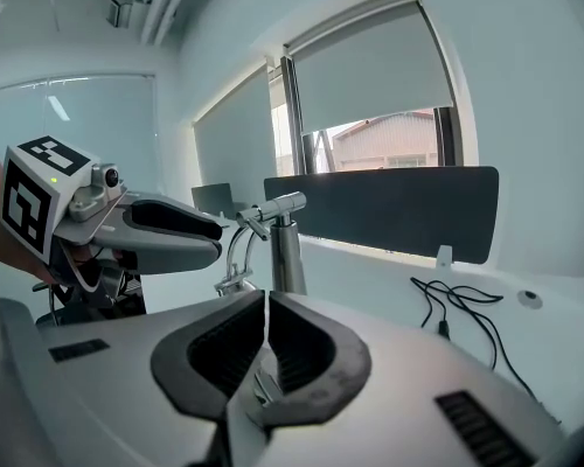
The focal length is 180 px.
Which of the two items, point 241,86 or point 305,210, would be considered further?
point 241,86

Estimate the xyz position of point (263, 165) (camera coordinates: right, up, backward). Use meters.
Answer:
(-0.177, 0.431, -1.046)

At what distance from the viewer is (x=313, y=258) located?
56.7 centimetres

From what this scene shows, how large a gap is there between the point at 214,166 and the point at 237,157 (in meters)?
0.44

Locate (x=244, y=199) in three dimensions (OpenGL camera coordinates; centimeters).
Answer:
(-35.8, 25.9, -128.4)

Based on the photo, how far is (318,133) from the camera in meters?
1.03

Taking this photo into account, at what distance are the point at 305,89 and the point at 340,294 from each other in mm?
972

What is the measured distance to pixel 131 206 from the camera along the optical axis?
124 millimetres

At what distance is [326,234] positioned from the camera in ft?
2.09

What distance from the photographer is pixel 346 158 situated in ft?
3.60

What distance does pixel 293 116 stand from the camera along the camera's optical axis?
84.5 centimetres

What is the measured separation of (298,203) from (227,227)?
953 millimetres

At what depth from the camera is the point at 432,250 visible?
0.42 meters

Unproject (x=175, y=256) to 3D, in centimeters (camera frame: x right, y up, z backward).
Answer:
(-9.1, -2.0, -12.3)

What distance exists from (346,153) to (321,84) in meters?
0.48

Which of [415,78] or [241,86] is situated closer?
[415,78]

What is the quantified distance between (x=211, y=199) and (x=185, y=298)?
1.04 metres

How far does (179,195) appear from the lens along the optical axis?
5.590 ft

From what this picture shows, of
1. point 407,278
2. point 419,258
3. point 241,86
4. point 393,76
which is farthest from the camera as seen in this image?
point 241,86

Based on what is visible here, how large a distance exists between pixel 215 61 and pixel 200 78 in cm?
29.9

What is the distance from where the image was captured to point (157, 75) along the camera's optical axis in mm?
1129

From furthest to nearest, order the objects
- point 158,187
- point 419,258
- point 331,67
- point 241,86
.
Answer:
point 158,187 > point 241,86 > point 331,67 > point 419,258

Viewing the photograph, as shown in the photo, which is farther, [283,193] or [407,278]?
[283,193]
